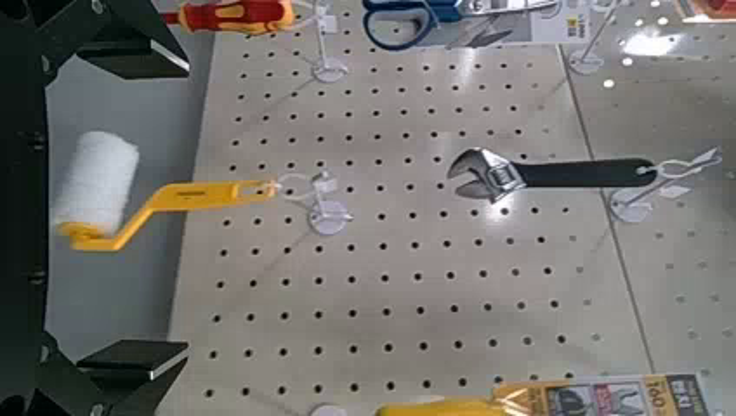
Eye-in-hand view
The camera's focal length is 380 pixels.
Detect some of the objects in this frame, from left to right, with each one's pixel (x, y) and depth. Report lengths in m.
- yellow paint roller: [92, 198], 0.260 m
- white pegboard hook: [327, 70], 0.413 m
- white pegboard hook: [328, 217], 0.347 m
- white pegboard hook: [584, 61], 0.414 m
- white pegboard hook: [629, 205], 0.351 m

